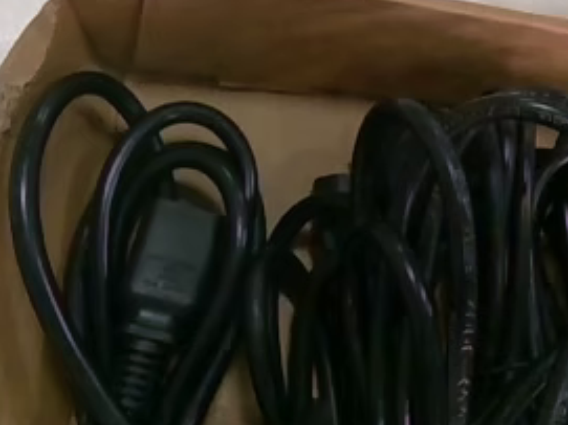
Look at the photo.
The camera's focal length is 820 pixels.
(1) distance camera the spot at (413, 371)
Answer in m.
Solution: Roughly 0.203 m
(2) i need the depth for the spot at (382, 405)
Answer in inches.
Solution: Roughly 8.1 in
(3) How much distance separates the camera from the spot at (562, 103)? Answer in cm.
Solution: Roughly 22.5 cm
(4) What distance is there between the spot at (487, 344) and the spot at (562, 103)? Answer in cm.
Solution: Roughly 7.1 cm
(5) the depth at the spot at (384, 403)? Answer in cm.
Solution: Roughly 20.6 cm
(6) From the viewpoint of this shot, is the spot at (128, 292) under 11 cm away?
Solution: Nope
